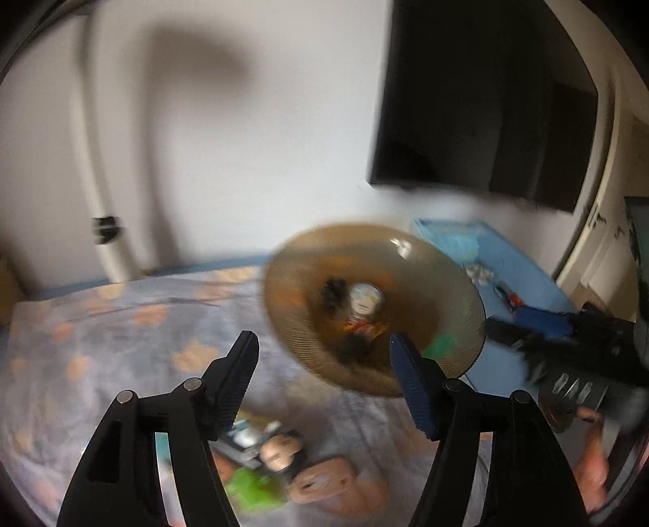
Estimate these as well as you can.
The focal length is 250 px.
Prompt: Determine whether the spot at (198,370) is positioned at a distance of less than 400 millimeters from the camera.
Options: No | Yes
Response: Yes

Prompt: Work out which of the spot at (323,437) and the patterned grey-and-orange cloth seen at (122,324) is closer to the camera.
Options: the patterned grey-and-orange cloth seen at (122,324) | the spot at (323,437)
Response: the spot at (323,437)

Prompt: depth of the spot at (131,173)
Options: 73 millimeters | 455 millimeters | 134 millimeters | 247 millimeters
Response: 247 millimeters

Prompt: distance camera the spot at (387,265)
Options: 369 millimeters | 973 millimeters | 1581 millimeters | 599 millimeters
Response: 369 millimeters

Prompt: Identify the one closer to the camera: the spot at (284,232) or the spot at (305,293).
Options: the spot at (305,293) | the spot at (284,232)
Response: the spot at (305,293)

